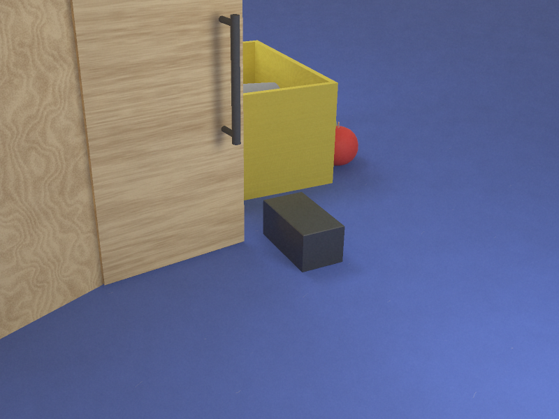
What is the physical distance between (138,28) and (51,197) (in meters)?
0.210

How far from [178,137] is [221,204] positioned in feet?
0.398

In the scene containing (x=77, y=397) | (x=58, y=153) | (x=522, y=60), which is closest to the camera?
(x=77, y=397)

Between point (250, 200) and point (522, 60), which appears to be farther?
point (522, 60)

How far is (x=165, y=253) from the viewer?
909 mm

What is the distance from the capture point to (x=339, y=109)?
150.1 centimetres

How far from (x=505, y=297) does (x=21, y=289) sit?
1.878ft

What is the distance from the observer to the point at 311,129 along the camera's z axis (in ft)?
3.612

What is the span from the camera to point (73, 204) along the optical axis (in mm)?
805

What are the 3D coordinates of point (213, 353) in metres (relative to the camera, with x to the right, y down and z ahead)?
(-0.072, 0.156, 0.764)

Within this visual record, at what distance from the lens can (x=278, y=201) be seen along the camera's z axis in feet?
3.193

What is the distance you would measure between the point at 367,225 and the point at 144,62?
1.367 feet

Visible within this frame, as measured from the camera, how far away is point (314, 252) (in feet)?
2.978

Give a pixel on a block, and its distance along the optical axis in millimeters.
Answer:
(303,231), 897 millimeters

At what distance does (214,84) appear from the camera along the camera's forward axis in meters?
0.853

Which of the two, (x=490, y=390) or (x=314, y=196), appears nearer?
(x=490, y=390)

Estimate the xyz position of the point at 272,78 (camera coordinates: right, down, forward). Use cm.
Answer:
(-1.3, -23.8, 127.7)

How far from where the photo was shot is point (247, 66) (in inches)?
52.35
